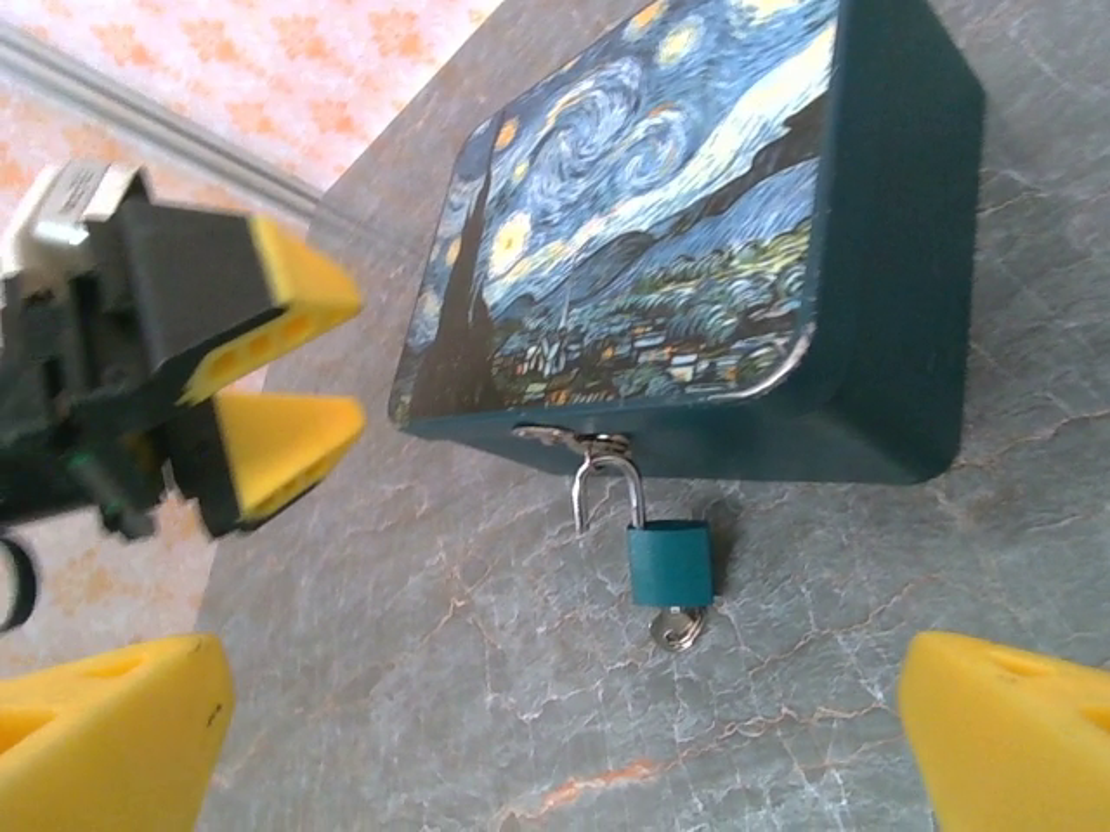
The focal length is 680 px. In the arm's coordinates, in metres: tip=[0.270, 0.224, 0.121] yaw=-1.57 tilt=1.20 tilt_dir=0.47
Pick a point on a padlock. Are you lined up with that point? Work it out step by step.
Padlock: pixel (668, 560)
Spot straight below the gripper: (925, 716)
Gap right in the image ~ -0.051 m
Gap up in the image ~ 0.044 m
Image right, in the arm's axes = (cos(yaw), sin(yaw)) = (cos(-1.57), sin(-1.57)) = (0.001, -1.000)
Image up, in the arm's axes = (-sin(yaw), cos(yaw)) = (1.000, 0.001)
Move = gap right * image right + gap up * image up = -0.051 * (0.001, -1.000) + 0.044 * (1.000, 0.001) = (0.044, 0.051) m
New position = tip + move = (0.270, 0.224) + (0.044, 0.051) = (0.314, 0.275) m
Length of the move = sqrt(0.044**2 + 0.051**2) = 0.067 m
Lined up (within 0.02 m)? 0.067 >= 0.02, so no
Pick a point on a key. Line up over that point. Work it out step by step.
Key: pixel (679, 626)
Spot straight below the gripper: (925, 716)
Gap right in the image ~ -0.068 m
Gap up in the image ~ 0.032 m
Image right, in the arm's axes = (cos(yaw), sin(yaw)) = (cos(-1.57), sin(-1.57)) = (0.001, -1.000)
Image up, in the arm's axes = (-sin(yaw), cos(yaw)) = (1.000, 0.001)
Move = gap right * image right + gap up * image up = -0.068 * (0.001, -1.000) + 0.032 * (1.000, 0.001) = (0.032, 0.068) m
New position = tip + move = (0.270, 0.224) + (0.032, 0.068) = (0.302, 0.292) m
Length of the move = sqrt(0.032**2 + 0.068**2) = 0.075 m
Already lined up (within 0.02 m)? 0.075 >= 0.02, so no
